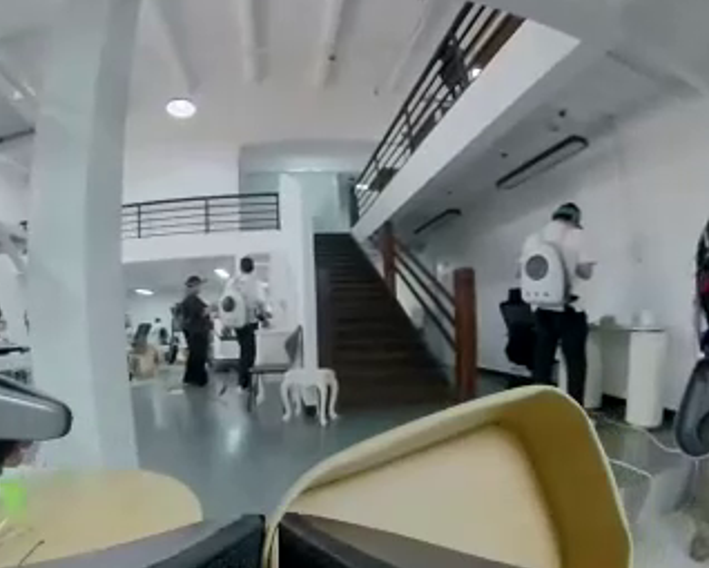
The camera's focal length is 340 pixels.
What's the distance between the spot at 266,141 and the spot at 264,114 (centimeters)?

Looks like 55 cm.

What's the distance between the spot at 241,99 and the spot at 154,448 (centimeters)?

Looks like 615 cm.

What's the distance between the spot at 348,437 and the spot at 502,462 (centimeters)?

Looks like 244 cm.

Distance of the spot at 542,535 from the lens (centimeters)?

About 14 cm.

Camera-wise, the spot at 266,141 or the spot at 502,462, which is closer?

The spot at 502,462.

